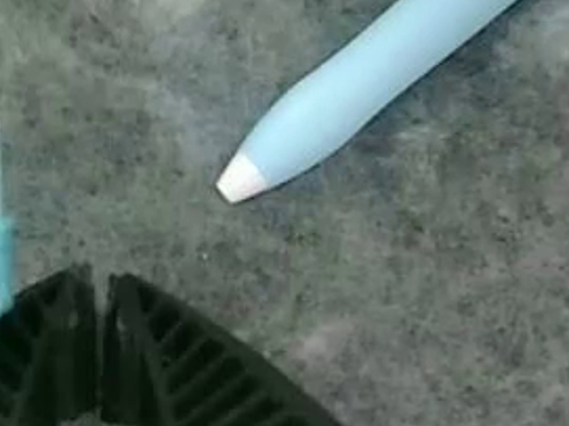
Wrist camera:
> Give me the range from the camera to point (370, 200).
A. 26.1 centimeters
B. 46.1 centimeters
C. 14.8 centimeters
C. 14.8 centimeters
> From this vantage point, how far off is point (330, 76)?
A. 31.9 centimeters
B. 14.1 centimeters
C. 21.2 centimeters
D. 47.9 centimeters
B. 14.1 centimeters
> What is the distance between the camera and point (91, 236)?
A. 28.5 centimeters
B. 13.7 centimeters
B. 13.7 centimeters
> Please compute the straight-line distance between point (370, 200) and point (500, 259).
2.3 centimeters
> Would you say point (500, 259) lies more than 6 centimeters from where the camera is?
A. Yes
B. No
A. Yes
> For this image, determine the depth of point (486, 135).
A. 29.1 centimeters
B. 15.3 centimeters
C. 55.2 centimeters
B. 15.3 centimeters
